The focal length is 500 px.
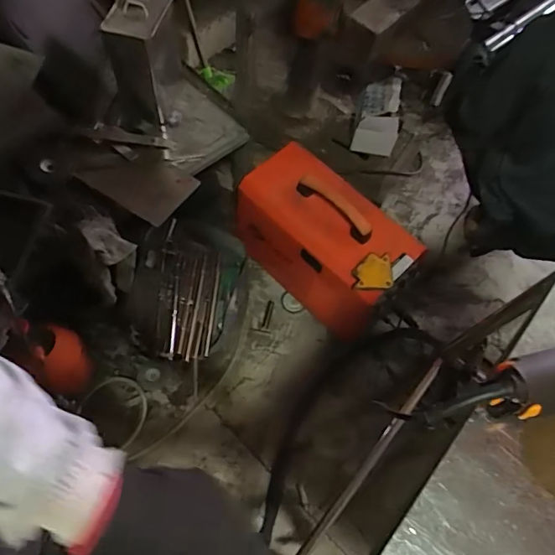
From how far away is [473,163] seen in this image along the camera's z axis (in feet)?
4.651

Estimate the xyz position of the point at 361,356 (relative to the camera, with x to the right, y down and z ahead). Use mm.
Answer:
(227, 214, 1347)

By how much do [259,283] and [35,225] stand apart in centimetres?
65.8

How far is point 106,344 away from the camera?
1.376m

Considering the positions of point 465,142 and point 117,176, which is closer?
point 117,176

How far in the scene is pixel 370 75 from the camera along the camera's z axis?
1.775 metres

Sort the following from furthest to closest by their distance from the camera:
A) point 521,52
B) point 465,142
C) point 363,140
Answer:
point 363,140
point 465,142
point 521,52

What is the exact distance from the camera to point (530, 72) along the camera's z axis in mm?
1095

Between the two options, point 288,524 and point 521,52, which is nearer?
point 521,52

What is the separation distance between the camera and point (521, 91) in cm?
114.5

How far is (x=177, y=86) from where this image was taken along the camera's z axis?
1.262 m

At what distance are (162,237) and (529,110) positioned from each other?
3.136ft

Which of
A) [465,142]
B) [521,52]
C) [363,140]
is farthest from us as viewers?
[363,140]

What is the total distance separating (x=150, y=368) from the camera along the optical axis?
1.347 meters

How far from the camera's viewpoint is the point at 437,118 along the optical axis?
1821 millimetres

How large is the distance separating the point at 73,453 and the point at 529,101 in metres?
1.206

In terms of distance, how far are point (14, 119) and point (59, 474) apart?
0.707 metres

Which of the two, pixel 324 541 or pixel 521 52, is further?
pixel 324 541

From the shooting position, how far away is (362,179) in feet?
5.252

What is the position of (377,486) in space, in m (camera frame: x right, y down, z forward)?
(0.254, 0.530, 1.263)

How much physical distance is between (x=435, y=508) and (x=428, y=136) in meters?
1.583

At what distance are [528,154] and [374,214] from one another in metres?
0.437

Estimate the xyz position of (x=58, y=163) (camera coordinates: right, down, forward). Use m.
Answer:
(-0.491, -0.256, 1.116)
